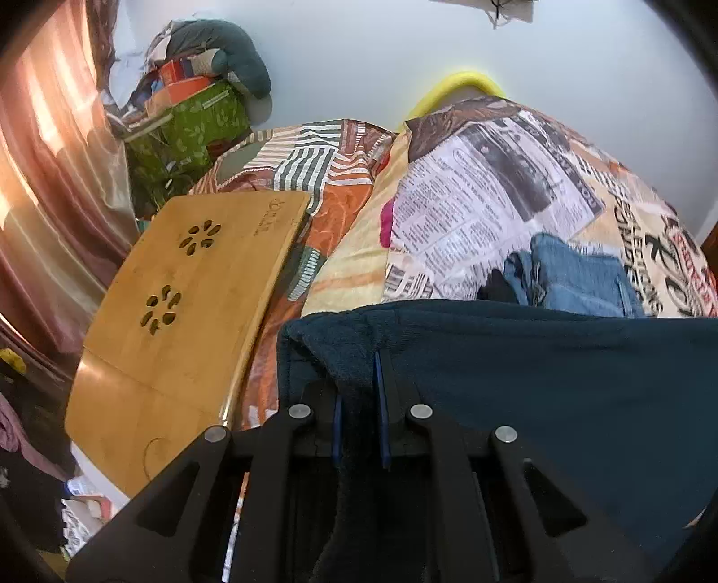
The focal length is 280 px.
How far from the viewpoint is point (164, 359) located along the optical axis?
26.3 cm

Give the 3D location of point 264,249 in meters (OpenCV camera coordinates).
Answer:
(-0.127, -0.053, 0.349)

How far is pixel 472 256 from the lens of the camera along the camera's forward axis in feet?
0.905

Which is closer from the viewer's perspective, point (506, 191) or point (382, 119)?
point (506, 191)

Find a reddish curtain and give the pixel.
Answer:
(49,179)

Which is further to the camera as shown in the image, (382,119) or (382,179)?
(382,119)

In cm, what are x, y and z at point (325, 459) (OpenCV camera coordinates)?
(-0.9, 4.5, 6.3)

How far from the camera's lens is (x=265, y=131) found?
2.011ft

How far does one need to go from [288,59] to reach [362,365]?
1267mm

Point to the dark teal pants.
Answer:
(560,381)

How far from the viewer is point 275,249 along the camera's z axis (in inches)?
13.73

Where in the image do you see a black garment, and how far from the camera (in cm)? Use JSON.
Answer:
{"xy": [496, 287], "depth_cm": 25.0}

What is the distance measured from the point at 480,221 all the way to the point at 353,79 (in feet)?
3.289

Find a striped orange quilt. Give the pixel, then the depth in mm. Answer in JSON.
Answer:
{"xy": [332, 179], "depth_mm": 514}

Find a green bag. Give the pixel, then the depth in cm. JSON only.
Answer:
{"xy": [197, 130], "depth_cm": 76.2}

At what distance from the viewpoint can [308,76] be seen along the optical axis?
895 millimetres

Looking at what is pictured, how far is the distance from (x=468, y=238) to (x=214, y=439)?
293mm

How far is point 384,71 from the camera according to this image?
0.845m

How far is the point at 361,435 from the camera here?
0.322 ft

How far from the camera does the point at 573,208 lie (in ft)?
0.905

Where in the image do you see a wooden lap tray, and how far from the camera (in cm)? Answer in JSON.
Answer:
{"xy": [193, 295], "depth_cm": 31.2}

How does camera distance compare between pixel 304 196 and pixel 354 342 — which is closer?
pixel 354 342

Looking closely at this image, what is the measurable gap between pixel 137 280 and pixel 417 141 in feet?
1.667
